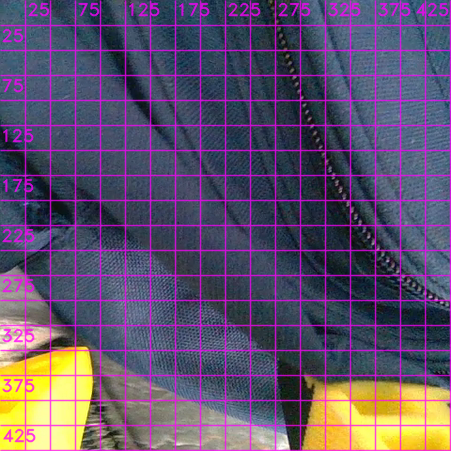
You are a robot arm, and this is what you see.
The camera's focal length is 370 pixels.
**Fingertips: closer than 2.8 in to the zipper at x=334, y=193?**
yes

